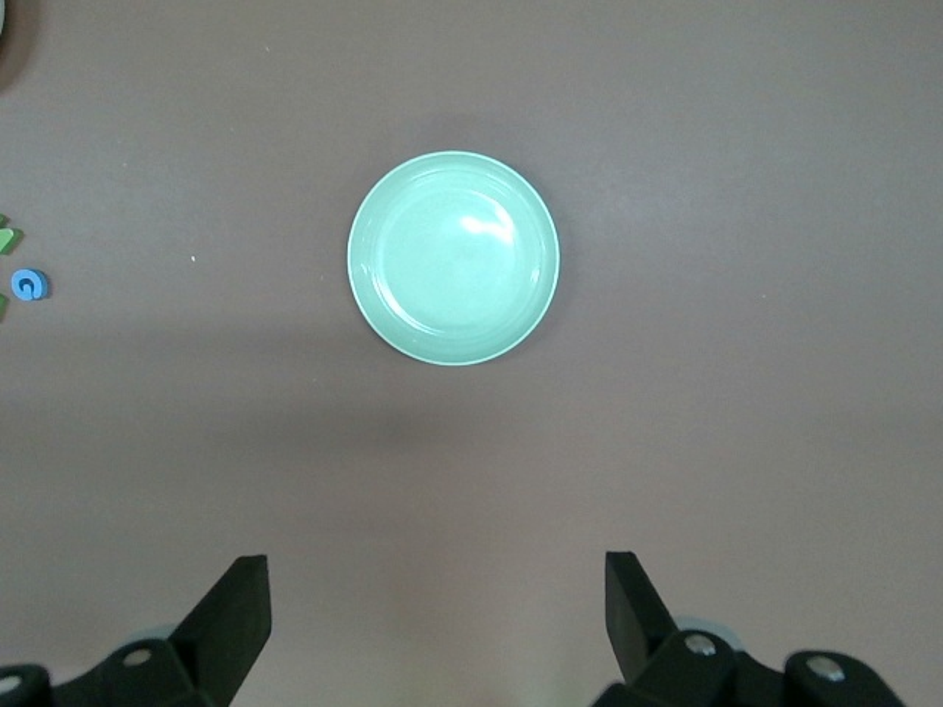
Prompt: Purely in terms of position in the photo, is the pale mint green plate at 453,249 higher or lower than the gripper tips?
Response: higher

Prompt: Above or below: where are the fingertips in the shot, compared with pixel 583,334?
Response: below

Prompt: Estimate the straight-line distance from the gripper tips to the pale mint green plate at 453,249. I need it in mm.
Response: 421 mm

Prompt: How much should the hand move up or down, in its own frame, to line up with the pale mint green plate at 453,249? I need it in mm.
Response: 116 mm up

